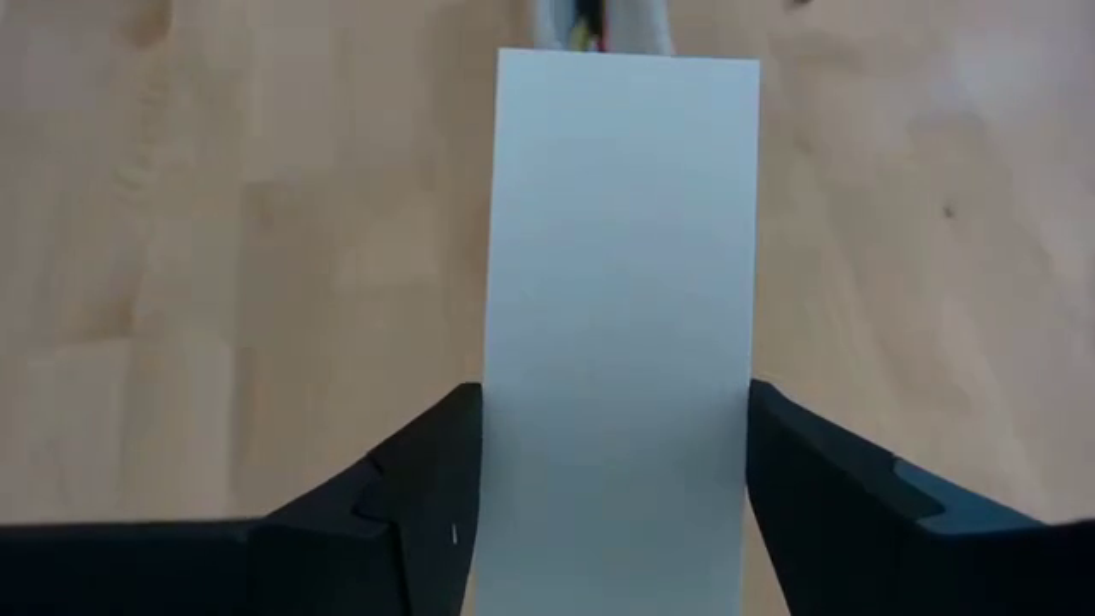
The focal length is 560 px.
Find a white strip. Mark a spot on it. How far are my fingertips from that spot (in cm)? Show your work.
Where the fingertips would meet: pixel (604, 405), depth: about 10.9 cm
White strip: pixel (625, 213), depth: about 10.5 cm
Forward = object depth - fingertip depth = 10.5 - 10.9 = -0.4 cm
Right of the fingertips: about 0.4 cm
Down from the fingertips: about -3.7 cm
Straight-line distance = sqrt(forward^2 + right^2 + down^2) = sqrt((-0.4)^2 + 0.4^2 + (-3.7)^2) = 3.7 cm
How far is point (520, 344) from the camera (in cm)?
10.2
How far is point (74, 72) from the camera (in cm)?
27.0
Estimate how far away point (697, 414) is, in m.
0.099
